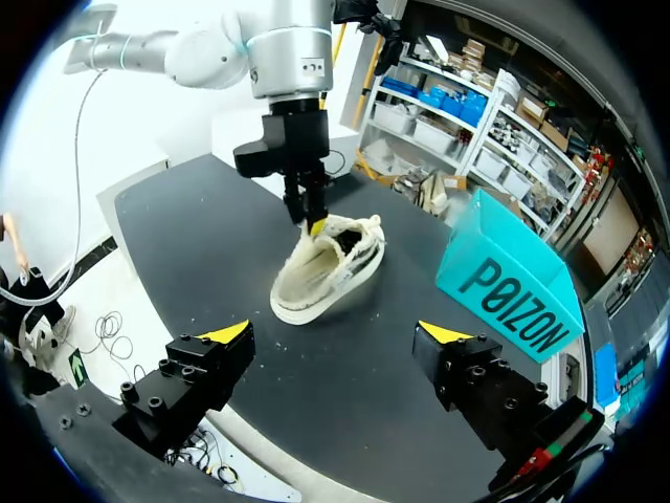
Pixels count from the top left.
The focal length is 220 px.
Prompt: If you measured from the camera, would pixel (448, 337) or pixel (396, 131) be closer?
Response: pixel (448, 337)

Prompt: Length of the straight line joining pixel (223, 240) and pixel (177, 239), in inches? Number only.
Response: 4.0

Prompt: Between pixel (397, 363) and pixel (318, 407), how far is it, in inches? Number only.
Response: 5.4

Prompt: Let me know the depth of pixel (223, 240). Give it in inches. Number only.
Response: 15.0

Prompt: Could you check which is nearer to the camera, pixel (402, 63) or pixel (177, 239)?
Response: pixel (177, 239)

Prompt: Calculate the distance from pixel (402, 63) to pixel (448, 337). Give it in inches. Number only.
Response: 109.3

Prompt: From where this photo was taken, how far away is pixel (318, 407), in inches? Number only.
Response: 9.0

